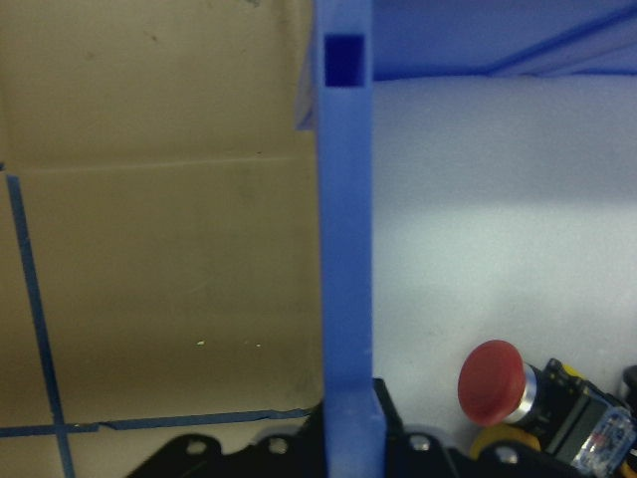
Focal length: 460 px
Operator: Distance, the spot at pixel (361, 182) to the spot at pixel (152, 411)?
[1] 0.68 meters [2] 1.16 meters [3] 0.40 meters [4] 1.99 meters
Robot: [3]
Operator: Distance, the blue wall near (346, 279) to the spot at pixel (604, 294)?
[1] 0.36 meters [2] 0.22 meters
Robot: [1]
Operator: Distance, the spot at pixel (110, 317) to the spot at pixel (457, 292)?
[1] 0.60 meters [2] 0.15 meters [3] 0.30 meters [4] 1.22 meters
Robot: [3]
